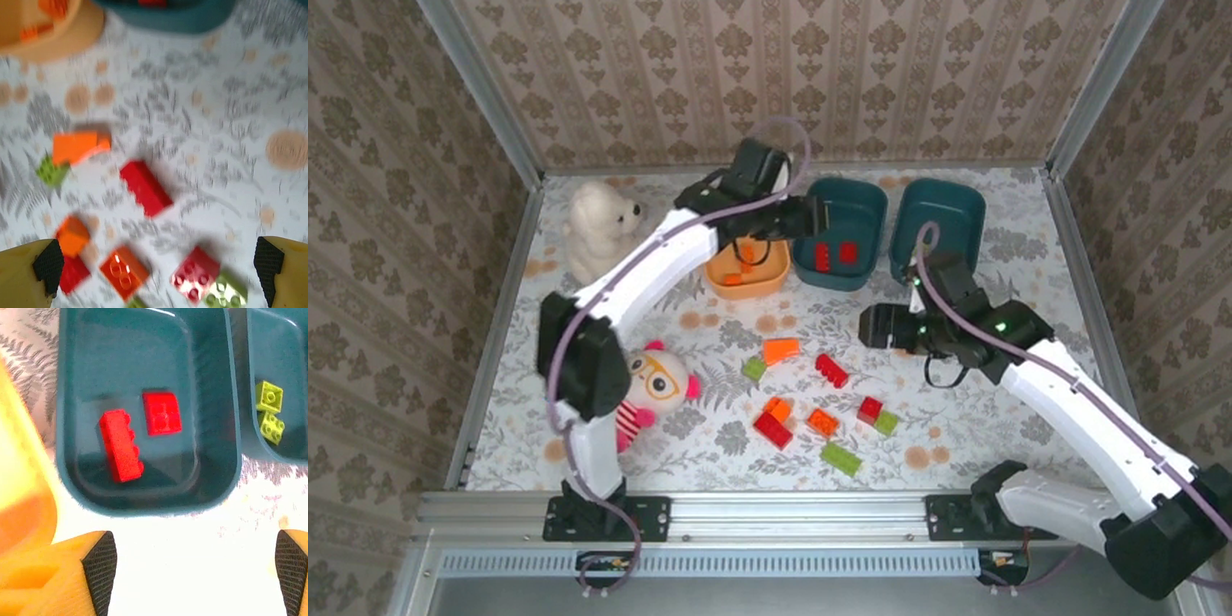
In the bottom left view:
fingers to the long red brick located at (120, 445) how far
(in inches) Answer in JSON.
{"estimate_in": 7.3}
